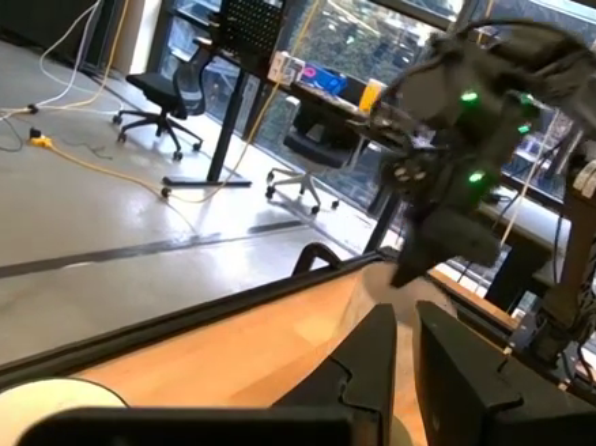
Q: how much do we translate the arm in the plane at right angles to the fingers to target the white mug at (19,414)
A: left by 205 mm, down by 117 mm
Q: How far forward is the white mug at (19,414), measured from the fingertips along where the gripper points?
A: approx. 103 mm
